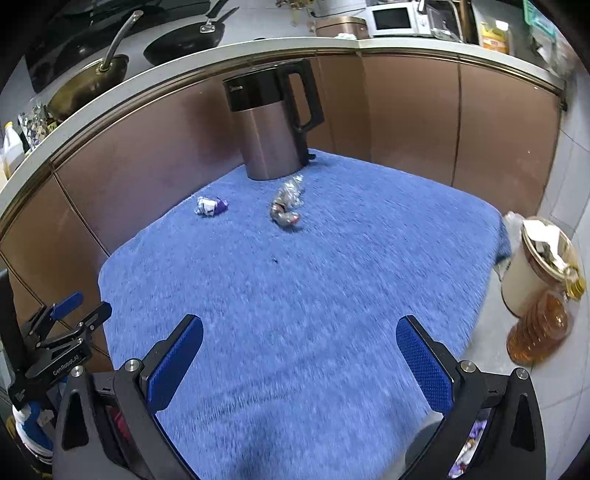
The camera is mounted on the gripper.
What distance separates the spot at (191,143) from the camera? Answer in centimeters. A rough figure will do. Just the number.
47
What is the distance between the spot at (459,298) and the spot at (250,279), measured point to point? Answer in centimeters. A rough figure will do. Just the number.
25
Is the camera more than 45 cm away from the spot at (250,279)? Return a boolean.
False
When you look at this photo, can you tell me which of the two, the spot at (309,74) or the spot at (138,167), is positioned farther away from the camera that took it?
spot at (138,167)
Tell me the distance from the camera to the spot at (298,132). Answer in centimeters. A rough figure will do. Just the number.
43
